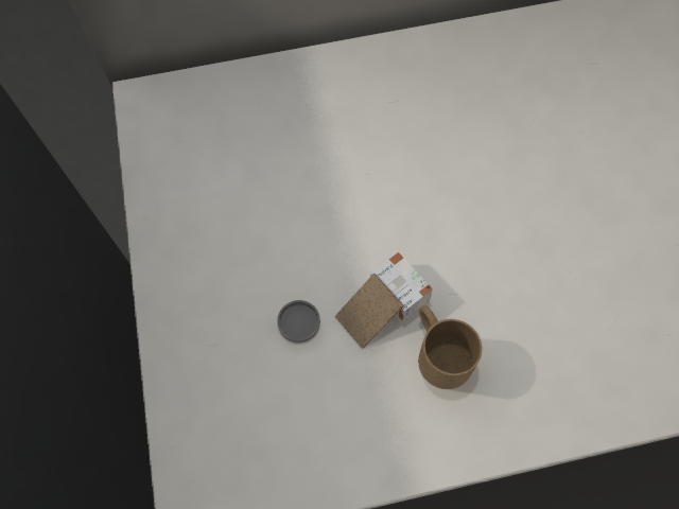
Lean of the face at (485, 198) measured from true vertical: 90°
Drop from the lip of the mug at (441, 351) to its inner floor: 6 centimeters
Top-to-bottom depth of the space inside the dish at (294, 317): 1 centimeter
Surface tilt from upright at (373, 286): 54°
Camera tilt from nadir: 25°
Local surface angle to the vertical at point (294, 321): 90°
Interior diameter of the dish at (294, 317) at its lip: 5 centimeters
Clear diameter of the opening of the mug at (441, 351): 7 centimeters
